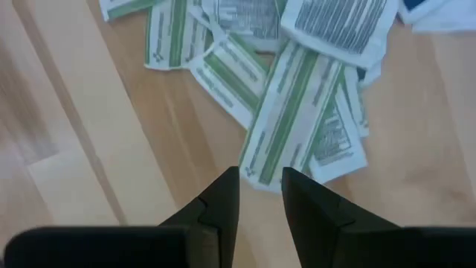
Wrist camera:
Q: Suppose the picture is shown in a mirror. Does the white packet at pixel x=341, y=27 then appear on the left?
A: yes
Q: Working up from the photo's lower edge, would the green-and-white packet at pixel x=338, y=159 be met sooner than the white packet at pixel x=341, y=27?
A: yes
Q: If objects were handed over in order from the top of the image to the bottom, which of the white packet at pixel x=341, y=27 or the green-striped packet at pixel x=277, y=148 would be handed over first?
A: the white packet
